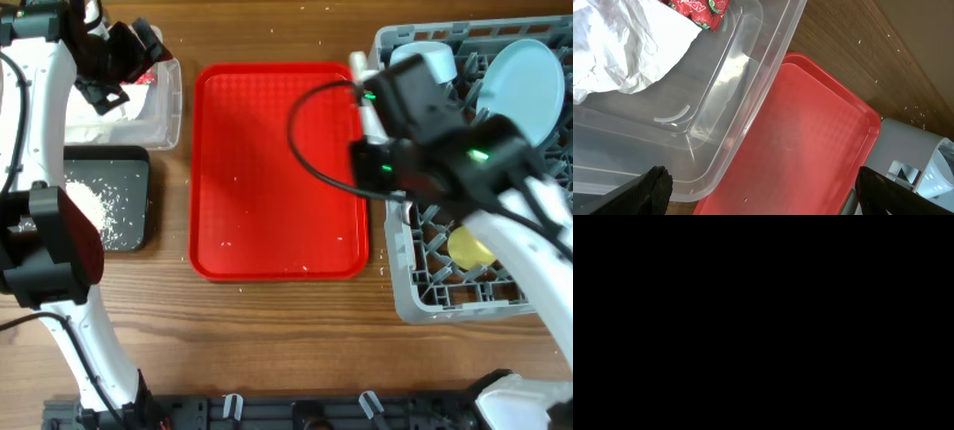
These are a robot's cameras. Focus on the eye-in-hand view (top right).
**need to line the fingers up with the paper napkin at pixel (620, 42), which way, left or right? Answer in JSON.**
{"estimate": "left"}

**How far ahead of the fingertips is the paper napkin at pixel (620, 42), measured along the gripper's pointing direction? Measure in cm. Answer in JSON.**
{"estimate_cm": 8.9}

